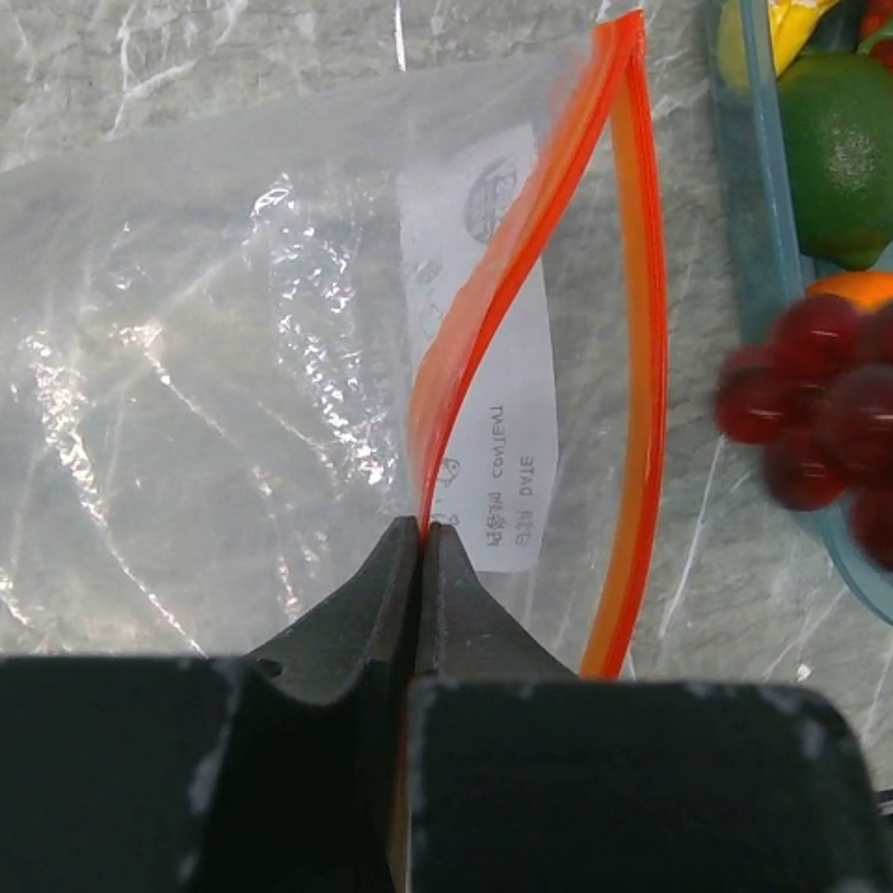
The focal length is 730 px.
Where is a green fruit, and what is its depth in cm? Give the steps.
Location: (854, 129)
Edge pixels: (845, 54), (872, 262)
Size in the image = √((872 − 845)² + (262 − 54)²) = 210 px
Real size ≈ 8.3 cm
Distance = focal length × real size ÷ size in the image = 730 × 8.3 ÷ 210 = 28.9 cm
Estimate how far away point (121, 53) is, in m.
0.28
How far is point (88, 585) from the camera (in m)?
0.29
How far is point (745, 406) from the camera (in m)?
0.16
